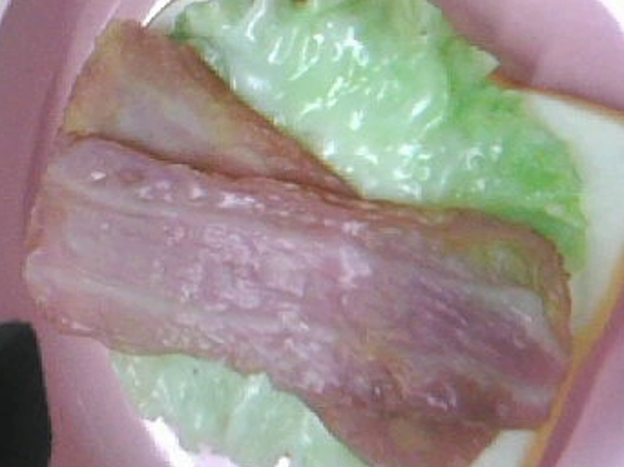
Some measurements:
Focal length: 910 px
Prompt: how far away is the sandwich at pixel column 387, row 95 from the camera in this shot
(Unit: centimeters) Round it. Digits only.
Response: 20

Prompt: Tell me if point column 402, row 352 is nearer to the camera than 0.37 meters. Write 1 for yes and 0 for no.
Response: 1

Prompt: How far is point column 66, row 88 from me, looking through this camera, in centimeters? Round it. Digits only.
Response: 24

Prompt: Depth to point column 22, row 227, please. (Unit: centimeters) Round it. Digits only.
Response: 24

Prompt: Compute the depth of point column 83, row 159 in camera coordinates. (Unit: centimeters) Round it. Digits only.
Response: 22

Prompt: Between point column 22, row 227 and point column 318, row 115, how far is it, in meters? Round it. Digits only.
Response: 0.09

